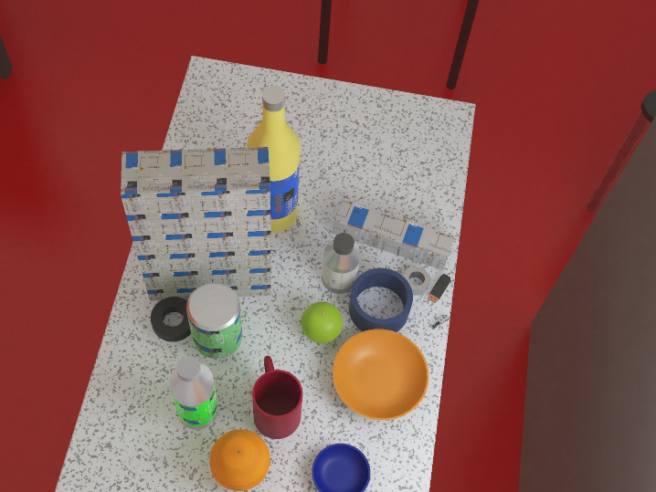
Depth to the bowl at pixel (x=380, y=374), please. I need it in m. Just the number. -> 1.4
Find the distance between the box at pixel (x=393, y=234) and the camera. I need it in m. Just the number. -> 1.4
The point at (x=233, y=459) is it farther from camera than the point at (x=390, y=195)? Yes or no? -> No.
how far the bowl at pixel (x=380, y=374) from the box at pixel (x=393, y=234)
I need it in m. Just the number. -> 0.2
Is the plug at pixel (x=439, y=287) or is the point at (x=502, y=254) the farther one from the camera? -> point at (x=502, y=254)
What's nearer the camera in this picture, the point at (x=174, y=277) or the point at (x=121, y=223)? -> point at (x=174, y=277)
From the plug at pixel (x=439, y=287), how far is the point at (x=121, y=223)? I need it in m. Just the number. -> 1.2
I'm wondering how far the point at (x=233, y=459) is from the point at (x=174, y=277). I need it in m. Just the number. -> 0.3
